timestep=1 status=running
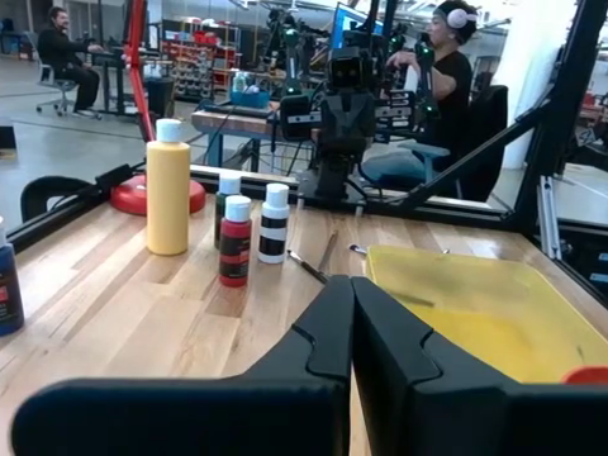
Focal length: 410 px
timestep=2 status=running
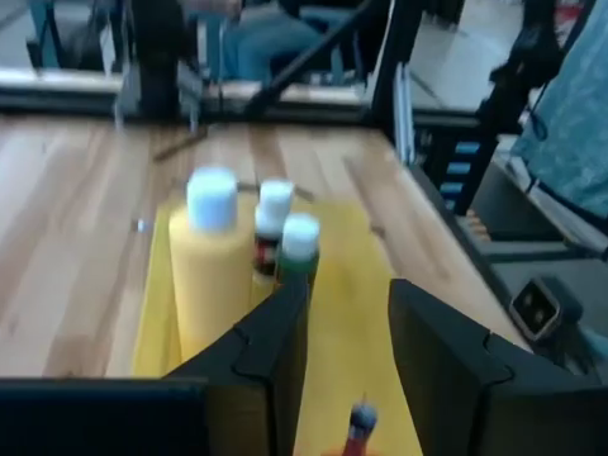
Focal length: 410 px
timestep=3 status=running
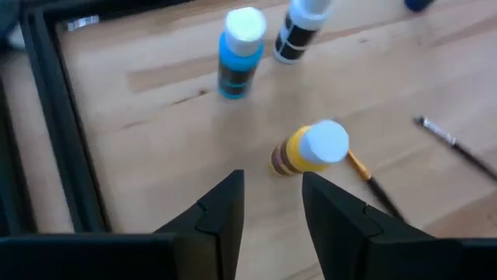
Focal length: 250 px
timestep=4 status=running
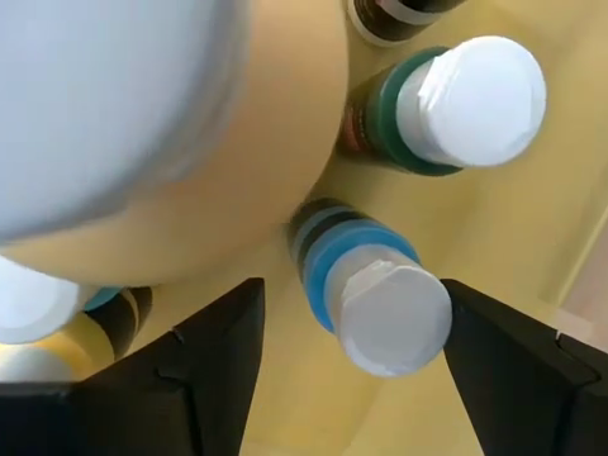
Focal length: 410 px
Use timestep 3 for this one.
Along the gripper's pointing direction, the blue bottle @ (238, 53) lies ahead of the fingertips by 9cm.
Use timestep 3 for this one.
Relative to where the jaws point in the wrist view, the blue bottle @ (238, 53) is 5cm up.
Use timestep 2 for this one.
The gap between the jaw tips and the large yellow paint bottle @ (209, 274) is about 14cm.
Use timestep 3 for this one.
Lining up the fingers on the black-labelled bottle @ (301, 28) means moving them 3cm to the right and 7cm up.
